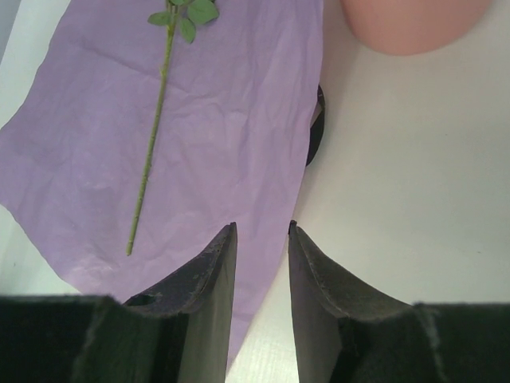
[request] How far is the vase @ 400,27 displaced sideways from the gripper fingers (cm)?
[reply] 11 cm to the right
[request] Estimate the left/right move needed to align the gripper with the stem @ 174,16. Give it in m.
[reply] 0.11 m to the left
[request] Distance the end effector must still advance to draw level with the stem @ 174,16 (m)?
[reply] 0.37 m
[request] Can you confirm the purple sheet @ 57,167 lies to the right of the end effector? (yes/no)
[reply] no
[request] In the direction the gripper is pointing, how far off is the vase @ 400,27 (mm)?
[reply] 183 mm
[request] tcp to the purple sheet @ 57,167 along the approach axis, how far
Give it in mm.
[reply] 244 mm
